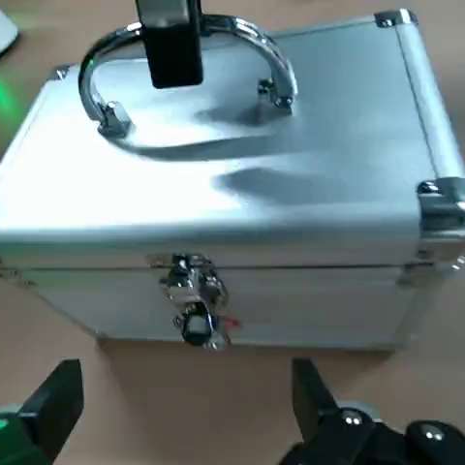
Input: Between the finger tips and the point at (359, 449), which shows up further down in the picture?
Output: The point at (359, 449)
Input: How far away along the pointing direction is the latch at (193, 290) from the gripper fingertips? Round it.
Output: 3 centimeters
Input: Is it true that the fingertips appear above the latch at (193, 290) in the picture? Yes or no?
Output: No
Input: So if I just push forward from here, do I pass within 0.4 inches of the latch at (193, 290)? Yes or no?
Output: No
